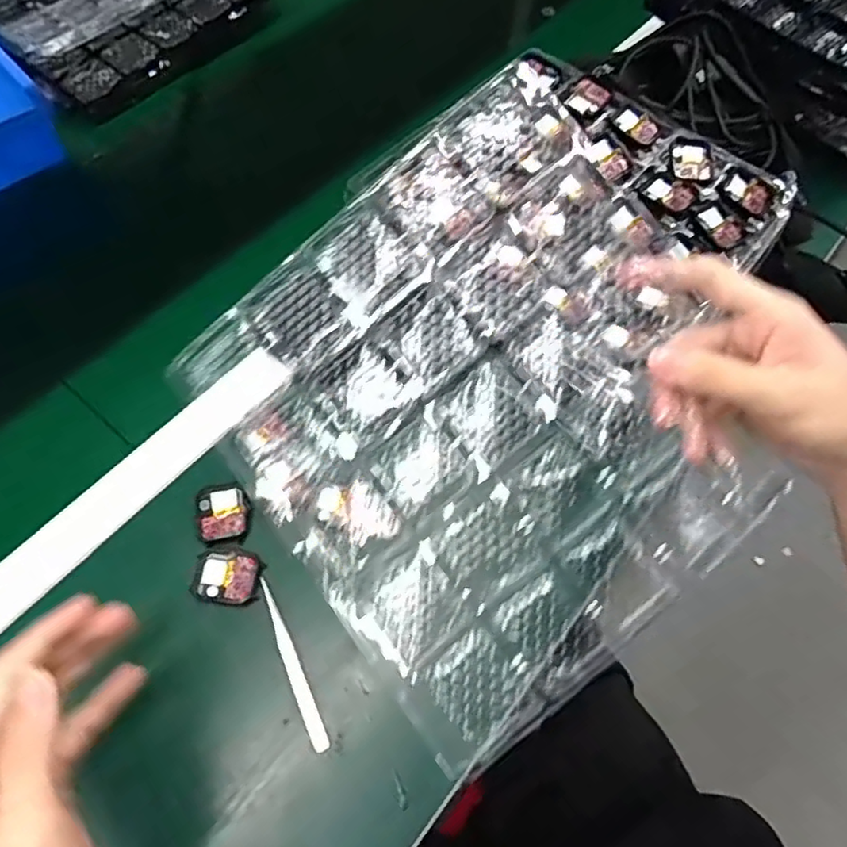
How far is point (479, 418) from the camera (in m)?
0.317
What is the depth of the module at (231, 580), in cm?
42.9
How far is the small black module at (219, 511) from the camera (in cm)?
44.6
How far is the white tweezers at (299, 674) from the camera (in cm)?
40.6
